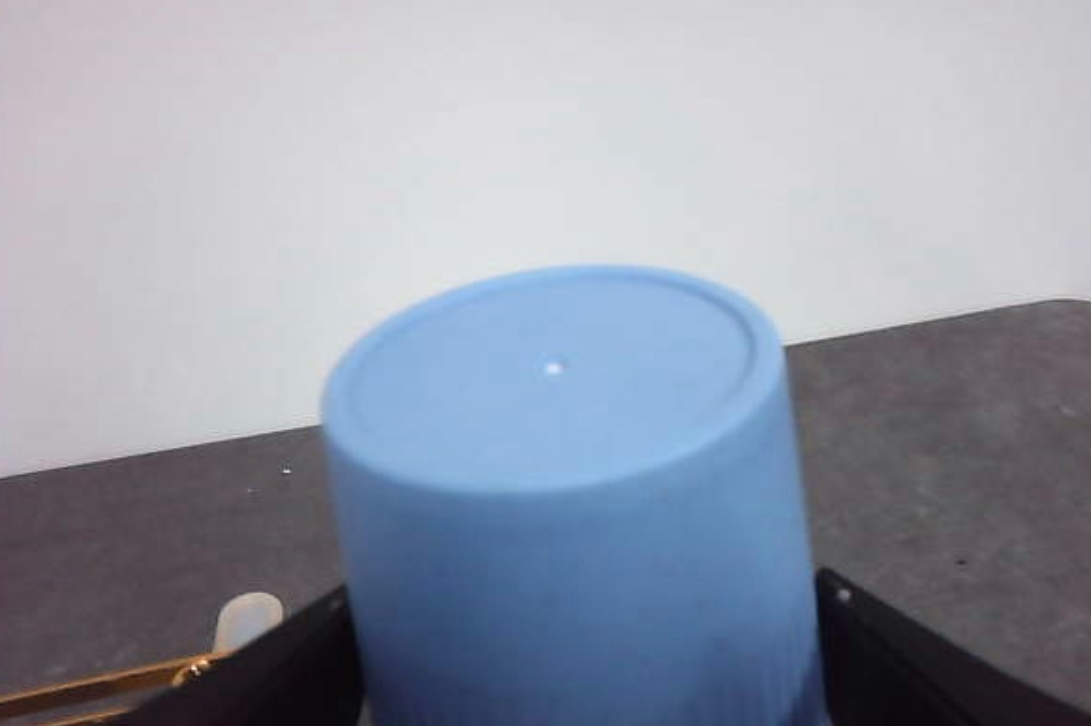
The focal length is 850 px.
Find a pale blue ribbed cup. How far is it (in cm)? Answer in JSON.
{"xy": [564, 460], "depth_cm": 9.0}
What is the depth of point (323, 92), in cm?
53.5
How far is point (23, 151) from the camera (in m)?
0.507
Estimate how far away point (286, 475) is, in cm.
62.1
